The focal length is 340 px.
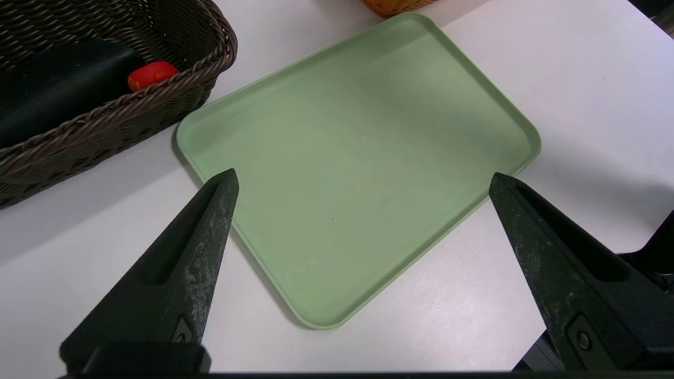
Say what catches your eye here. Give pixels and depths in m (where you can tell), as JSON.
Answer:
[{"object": "small red rubber duck", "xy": [151, 75]}, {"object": "long black soft pouch", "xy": [63, 89], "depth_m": 0.305}]

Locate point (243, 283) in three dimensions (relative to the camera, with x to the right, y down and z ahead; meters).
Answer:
(-0.088, 0.087, 0.321)

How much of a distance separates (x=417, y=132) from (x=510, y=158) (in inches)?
4.88

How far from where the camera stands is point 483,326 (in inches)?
13.55

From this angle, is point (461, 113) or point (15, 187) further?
point (461, 113)

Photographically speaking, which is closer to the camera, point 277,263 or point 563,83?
point 277,263

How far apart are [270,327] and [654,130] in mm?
595

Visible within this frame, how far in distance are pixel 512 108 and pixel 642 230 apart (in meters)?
0.221

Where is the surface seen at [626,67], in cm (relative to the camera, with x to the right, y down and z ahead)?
(46.1, -19.8, 53.3)

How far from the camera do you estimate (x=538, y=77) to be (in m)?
0.492

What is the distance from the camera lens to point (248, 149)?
0.370m

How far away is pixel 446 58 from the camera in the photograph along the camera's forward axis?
0.471 meters

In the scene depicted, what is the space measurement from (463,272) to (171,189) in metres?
0.315

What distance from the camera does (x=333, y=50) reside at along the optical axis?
17.14 inches

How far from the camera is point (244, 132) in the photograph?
37.7cm

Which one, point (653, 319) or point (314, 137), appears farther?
point (314, 137)

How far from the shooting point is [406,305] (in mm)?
339

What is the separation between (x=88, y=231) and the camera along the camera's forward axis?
315 mm
